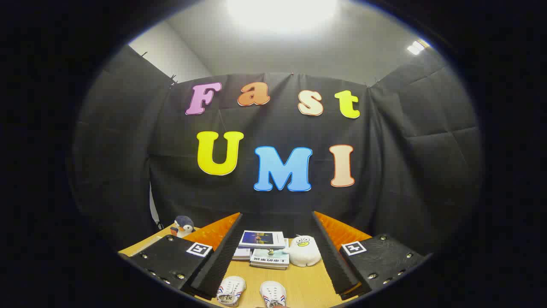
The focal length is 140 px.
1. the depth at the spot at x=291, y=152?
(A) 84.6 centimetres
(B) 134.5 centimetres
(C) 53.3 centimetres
A
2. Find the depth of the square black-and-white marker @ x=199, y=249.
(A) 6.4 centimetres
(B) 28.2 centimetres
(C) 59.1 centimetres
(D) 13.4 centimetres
A
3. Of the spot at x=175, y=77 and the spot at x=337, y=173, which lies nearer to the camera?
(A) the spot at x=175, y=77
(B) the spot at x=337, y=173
B
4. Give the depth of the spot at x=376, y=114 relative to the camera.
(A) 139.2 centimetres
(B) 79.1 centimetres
B
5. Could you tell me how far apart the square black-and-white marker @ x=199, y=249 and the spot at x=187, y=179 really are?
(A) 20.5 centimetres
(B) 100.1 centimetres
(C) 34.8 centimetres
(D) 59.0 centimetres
B
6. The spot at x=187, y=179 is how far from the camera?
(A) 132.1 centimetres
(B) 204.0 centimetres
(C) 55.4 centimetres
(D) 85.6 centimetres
D
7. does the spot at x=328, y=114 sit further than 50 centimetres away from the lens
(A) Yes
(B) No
A
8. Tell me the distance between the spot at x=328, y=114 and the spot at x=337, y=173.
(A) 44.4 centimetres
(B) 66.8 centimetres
A
